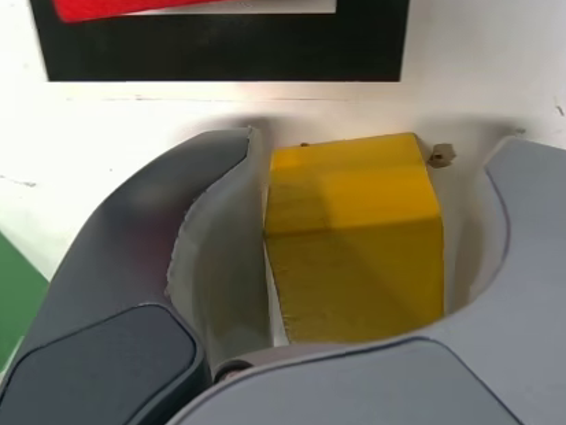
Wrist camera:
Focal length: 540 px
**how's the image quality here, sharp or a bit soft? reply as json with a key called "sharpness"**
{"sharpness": "a bit soft"}

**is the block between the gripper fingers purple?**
no, it's yellow

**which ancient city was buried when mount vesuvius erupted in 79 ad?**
pompeii was buried by the eruption, along with nearby herculaneum.

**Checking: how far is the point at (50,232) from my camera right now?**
Roughly 17.5 centimetres.

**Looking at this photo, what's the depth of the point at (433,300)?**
12.8 centimetres.

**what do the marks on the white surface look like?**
there are a few small dark scuffs and thin scratch-like lines on it.

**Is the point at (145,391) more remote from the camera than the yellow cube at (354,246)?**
no

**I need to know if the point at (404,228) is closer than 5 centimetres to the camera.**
no

